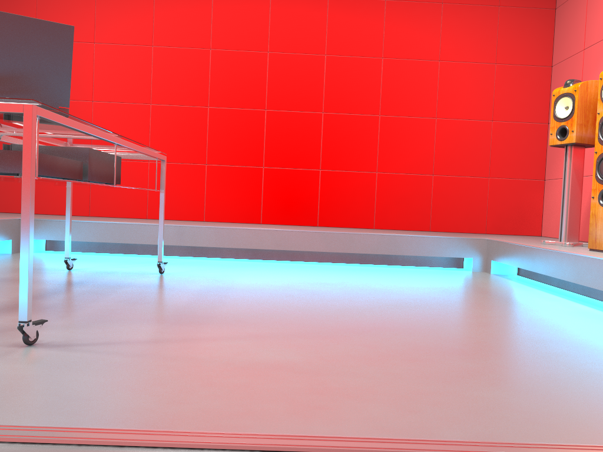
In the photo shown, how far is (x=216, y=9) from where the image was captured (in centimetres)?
451

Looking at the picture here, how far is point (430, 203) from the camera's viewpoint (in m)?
4.62

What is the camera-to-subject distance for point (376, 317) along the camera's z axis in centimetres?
208

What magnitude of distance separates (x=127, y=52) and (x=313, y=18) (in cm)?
164

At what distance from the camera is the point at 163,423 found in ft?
3.30

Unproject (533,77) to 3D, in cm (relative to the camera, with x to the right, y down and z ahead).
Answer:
(204, -130, 460)

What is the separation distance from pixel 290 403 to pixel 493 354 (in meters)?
0.78

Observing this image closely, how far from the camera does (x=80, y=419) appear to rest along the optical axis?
3.30 ft

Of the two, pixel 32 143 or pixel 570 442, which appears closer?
pixel 570 442

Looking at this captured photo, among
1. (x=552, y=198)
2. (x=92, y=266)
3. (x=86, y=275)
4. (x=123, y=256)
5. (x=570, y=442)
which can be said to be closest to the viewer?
(x=570, y=442)

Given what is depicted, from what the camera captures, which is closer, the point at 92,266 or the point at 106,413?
the point at 106,413

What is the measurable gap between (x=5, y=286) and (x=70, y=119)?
108cm

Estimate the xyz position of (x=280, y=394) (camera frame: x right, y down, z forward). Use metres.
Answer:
(-0.05, 0.38, 1.19)

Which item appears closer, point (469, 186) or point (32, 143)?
point (32, 143)

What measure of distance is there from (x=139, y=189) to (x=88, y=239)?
1483 millimetres

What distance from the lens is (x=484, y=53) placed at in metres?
4.58

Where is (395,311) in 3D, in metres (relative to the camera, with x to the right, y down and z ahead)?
(0.40, 0.36, 2.21)

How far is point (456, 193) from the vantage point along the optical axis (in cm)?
462

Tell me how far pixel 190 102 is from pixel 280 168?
0.97m

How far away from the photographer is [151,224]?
378 cm

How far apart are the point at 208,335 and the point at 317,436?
1323mm

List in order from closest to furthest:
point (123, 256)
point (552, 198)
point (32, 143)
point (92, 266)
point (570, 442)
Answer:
1. point (570, 442)
2. point (32, 143)
3. point (92, 266)
4. point (123, 256)
5. point (552, 198)

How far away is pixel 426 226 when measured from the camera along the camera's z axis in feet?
15.2
